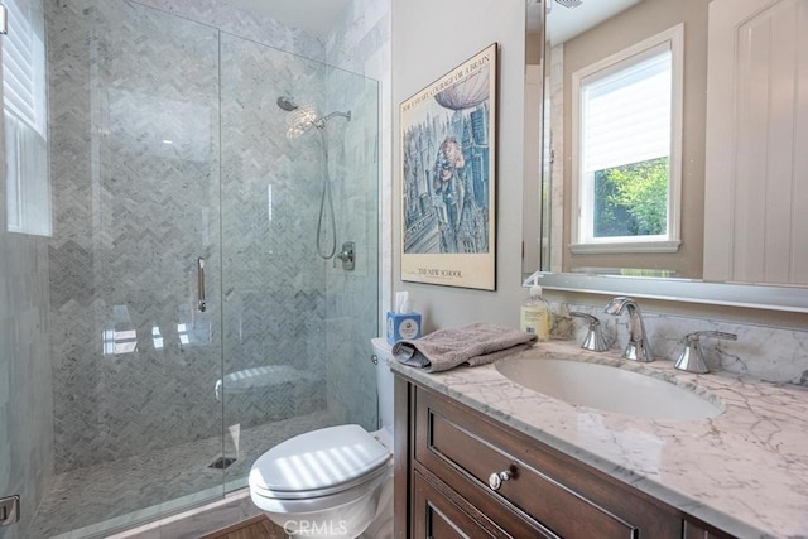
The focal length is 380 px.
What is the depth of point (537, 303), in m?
1.06
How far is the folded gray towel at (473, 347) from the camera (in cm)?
89.5
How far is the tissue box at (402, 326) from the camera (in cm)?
153.1
